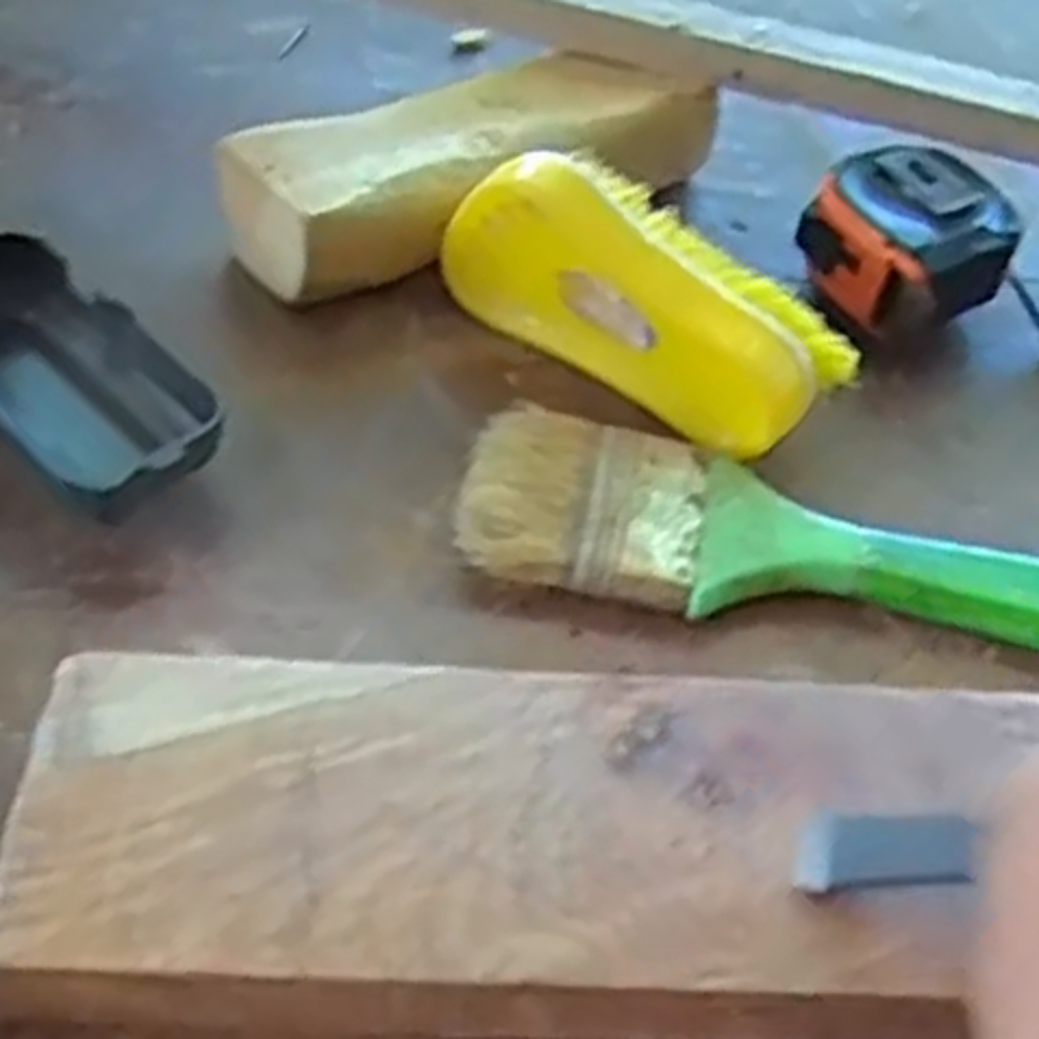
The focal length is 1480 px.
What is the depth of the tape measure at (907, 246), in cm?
50.3
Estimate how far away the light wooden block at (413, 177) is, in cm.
51.1
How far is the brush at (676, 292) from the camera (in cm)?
45.6
